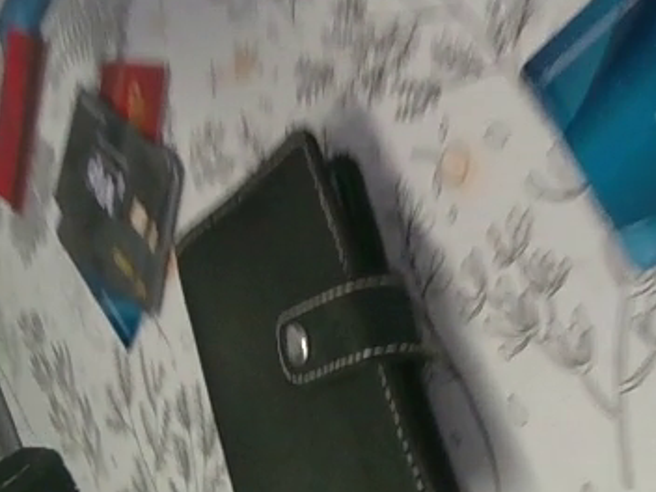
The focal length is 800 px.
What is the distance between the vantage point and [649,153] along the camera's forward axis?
152 millimetres

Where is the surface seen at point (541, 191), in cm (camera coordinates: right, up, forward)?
(4.7, 1.2, 17.1)

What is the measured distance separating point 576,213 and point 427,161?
0.146ft

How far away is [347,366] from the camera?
0.620 feet

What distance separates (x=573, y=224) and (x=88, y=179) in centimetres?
22.6

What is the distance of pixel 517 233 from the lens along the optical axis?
0.176m

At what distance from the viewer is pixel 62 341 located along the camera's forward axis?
0.357m

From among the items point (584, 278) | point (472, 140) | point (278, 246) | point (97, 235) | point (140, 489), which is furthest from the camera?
point (97, 235)

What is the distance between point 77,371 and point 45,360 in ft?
0.107

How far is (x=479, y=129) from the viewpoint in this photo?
18.4 centimetres

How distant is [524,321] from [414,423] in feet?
0.110

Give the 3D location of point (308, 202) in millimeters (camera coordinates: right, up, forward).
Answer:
(-5, 11, 205)

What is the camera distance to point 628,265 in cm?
15.6

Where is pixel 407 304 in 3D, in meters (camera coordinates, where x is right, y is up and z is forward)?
(0.019, -0.014, 0.189)

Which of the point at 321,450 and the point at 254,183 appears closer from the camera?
the point at 321,450

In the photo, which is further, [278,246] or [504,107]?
[278,246]

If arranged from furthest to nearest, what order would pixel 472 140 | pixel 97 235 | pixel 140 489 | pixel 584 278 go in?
pixel 97 235, pixel 140 489, pixel 472 140, pixel 584 278

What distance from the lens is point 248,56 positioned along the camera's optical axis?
0.832 feet

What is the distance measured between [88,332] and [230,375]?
125 mm

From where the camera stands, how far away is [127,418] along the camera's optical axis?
311 mm

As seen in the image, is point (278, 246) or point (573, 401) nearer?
point (573, 401)

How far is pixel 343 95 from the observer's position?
0.220 m

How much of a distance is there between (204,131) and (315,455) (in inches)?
4.81
